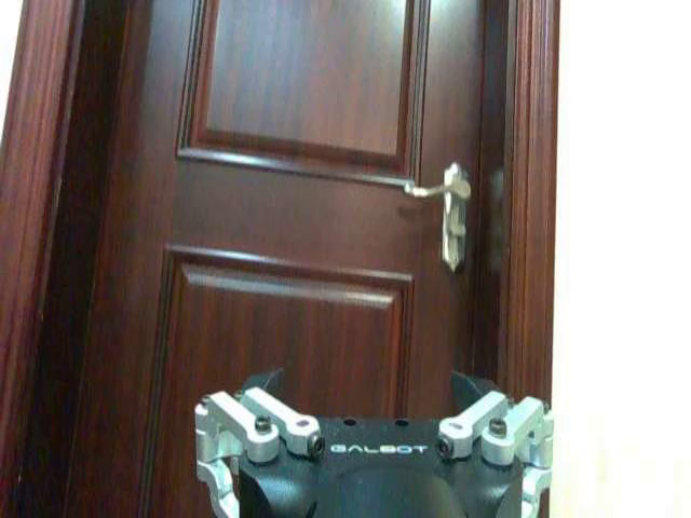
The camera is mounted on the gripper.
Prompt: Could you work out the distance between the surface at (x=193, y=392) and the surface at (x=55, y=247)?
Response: about 26.9 centimetres

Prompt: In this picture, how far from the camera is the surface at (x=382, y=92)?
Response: about 68.1 centimetres

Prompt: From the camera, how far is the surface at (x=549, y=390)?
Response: about 51.7 centimetres

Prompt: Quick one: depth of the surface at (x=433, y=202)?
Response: about 66.3 centimetres

